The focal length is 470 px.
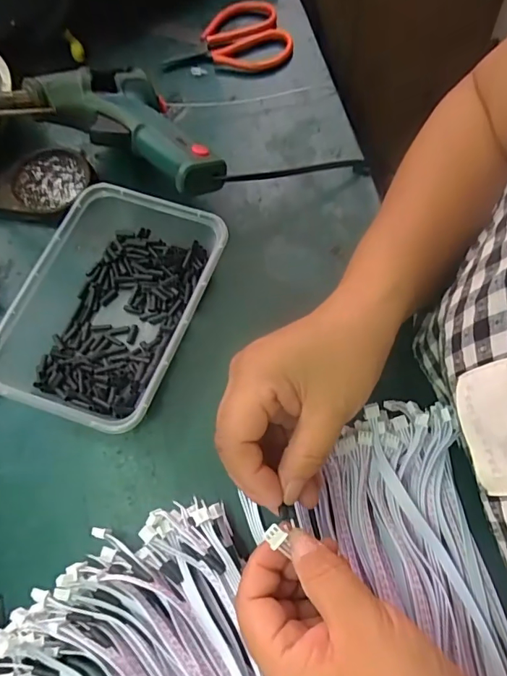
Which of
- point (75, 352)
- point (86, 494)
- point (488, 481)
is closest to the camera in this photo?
point (488, 481)

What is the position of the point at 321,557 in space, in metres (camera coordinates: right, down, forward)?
(0.032, 0.101, 0.202)

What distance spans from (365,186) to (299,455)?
0.834ft

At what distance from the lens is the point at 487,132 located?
0.288 metres

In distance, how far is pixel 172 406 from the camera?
1.080 feet

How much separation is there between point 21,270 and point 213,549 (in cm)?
26.2

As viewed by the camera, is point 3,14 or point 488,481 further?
point 3,14

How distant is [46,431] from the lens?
1.076ft

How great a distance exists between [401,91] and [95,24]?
618 mm

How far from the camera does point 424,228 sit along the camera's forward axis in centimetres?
28.4

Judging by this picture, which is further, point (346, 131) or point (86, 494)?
point (346, 131)

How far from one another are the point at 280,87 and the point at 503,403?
34.9 centimetres

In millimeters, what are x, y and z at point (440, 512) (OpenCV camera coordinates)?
(111, 104, 259)

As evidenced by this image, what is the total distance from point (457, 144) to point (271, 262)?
144mm

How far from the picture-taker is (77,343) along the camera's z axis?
0.347 m

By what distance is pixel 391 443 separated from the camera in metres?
0.274

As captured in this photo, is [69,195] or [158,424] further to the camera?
[69,195]

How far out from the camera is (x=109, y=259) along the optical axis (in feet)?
1.203

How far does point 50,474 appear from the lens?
1.027 feet

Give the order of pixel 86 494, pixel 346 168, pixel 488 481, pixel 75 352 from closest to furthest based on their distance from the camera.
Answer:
pixel 488 481 < pixel 86 494 < pixel 75 352 < pixel 346 168

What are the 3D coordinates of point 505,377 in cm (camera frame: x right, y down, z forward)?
(10.7, 1.7, 19.1)

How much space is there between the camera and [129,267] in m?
0.365

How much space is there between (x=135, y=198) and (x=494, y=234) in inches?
9.56
